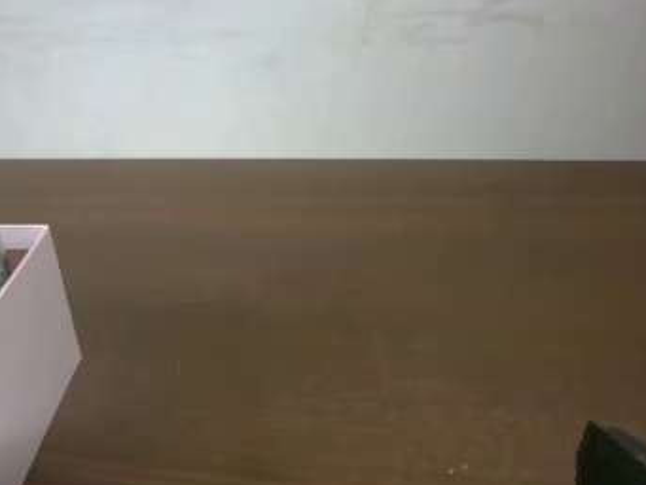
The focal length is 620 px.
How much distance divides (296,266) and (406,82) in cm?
23.9

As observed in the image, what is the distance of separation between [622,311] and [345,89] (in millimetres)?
311

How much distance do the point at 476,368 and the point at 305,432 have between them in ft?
0.360

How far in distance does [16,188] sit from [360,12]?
1.202ft

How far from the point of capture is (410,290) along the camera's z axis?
43.2 cm

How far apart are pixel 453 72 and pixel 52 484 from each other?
48.3cm

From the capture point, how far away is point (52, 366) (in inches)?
12.35

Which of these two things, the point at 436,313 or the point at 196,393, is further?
the point at 436,313

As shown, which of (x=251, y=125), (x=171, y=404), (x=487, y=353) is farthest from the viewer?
(x=251, y=125)

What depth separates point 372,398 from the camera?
33.8 cm

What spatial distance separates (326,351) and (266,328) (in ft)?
0.140

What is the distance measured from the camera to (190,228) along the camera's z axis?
19.83 inches

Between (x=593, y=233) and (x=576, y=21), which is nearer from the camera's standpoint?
(x=593, y=233)

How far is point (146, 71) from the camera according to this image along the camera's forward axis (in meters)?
0.587

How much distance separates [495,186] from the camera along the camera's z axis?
0.578 metres

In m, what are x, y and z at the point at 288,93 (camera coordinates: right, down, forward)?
(-0.035, -0.144, 0.600)

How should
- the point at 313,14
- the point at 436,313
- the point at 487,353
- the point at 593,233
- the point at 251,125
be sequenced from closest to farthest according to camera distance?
the point at 487,353, the point at 436,313, the point at 593,233, the point at 313,14, the point at 251,125

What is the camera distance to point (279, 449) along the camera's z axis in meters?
0.305

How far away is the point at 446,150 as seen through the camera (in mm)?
630

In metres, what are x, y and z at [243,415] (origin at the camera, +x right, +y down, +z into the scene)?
(-0.043, 0.092, 0.324)

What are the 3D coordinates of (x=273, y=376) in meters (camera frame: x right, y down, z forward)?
(-0.029, 0.077, 0.352)

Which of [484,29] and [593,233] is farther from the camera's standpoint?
[484,29]

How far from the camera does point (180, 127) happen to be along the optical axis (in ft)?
2.024
